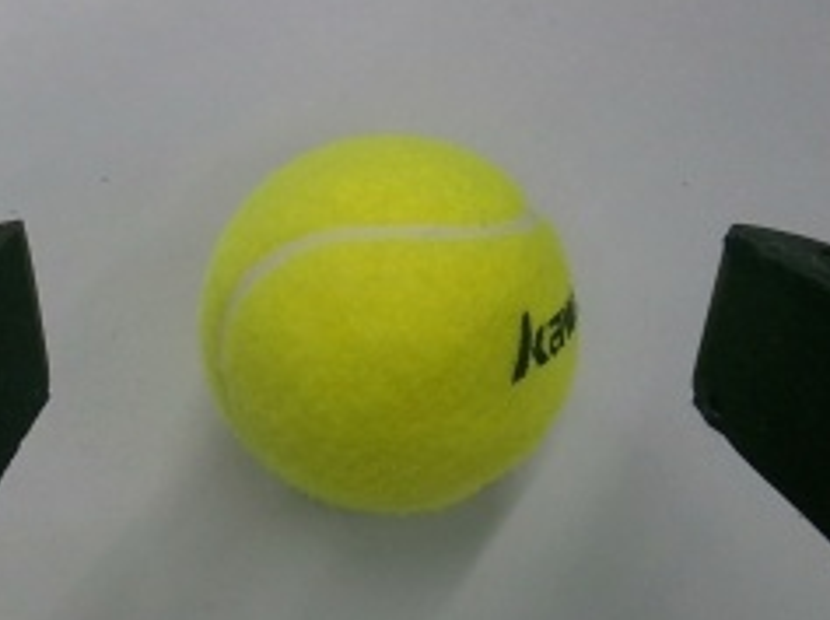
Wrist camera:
### the depth at the tennis ball?
roughly 0.107 m

### To grasp the tennis ball, what opening width is needed?
roughly 0.060 m

